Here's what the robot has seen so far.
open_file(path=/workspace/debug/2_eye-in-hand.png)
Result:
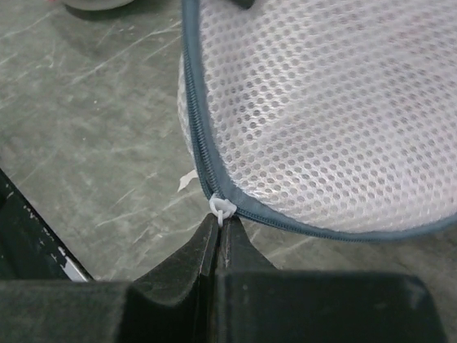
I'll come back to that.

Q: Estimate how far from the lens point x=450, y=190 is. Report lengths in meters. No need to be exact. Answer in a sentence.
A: In this image, the depth of point x=450, y=190 is roughly 0.14 metres.
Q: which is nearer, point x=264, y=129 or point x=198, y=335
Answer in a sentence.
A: Measured from the camera, the closer of point x=264, y=129 and point x=198, y=335 is point x=198, y=335.
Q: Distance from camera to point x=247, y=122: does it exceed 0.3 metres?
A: no
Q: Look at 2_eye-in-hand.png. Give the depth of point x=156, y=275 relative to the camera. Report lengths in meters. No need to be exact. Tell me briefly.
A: Along the camera's viewing axis, point x=156, y=275 is 0.08 metres out.
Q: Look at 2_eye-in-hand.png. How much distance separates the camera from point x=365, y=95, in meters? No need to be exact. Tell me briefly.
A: The depth of point x=365, y=95 is 0.14 metres.
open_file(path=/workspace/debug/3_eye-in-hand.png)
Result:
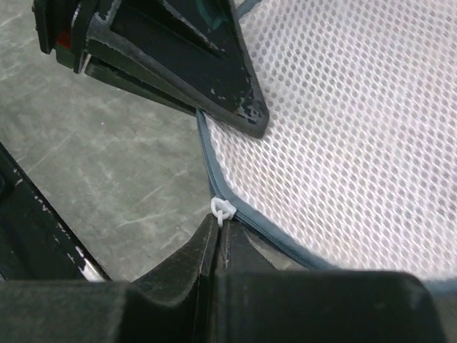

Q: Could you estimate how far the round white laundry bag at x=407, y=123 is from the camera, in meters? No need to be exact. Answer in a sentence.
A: From where the picture was taken, the round white laundry bag at x=407, y=123 is about 0.15 metres away.
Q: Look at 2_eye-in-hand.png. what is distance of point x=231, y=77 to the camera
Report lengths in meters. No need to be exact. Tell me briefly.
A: Point x=231, y=77 has a depth from the camera of 0.14 metres.
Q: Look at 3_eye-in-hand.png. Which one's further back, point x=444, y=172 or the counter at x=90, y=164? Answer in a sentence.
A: Measured from the camera, the farther of point x=444, y=172 and the counter at x=90, y=164 is the counter at x=90, y=164.
